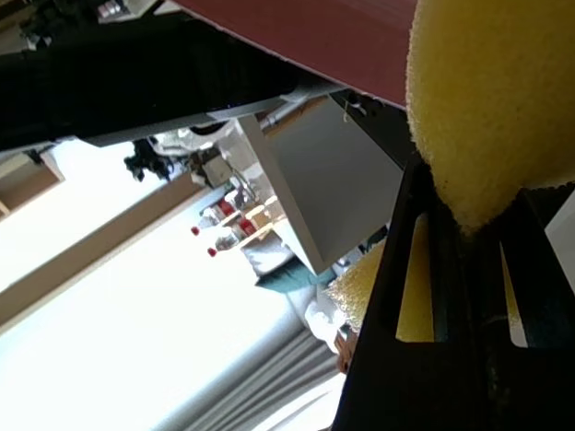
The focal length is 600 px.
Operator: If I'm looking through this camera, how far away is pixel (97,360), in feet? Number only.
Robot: 13
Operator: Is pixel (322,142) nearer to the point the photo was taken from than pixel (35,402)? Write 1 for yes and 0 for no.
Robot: 1
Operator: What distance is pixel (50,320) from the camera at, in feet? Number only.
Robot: 12
